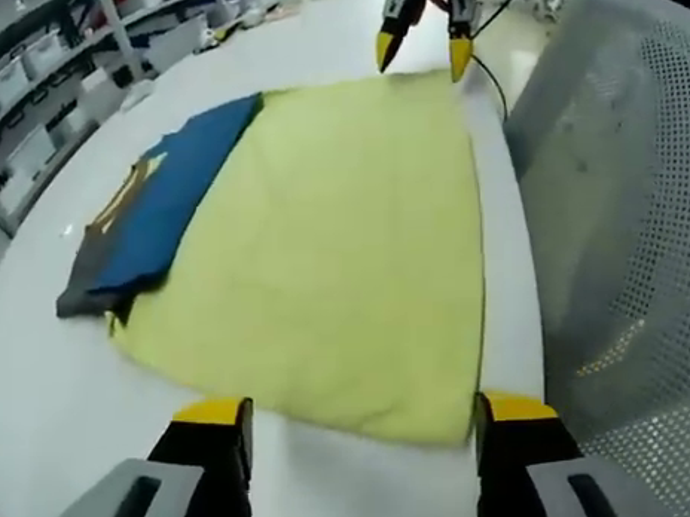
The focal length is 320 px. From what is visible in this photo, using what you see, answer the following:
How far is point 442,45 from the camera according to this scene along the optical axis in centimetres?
38.8

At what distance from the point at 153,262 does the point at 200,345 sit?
0.308ft

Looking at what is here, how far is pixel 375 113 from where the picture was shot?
0.924 ft

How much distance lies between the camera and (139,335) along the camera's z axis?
187mm

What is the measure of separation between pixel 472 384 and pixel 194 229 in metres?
0.23

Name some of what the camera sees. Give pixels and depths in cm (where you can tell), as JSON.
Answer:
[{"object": "white table", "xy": [66, 389]}, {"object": "blue garment", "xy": [162, 202], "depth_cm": 27.9}, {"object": "yellow-green template sheet", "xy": [335, 239], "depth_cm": 19.5}]

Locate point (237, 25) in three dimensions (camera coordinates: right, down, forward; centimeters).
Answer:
(-48.5, -98.6, 102.7)

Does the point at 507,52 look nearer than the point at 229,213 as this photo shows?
No

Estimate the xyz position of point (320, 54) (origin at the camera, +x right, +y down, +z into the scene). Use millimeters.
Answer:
(-49, -357, 470)

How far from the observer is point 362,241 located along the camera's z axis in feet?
0.62

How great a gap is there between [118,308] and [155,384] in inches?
3.12

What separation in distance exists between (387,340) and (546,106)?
210 mm

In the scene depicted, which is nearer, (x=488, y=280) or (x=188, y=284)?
(x=488, y=280)

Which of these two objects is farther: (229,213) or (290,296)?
(229,213)

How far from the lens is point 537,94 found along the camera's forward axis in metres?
0.20

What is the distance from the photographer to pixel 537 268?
16.4 centimetres

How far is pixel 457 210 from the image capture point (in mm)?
186

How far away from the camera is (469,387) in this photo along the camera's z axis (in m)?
0.12
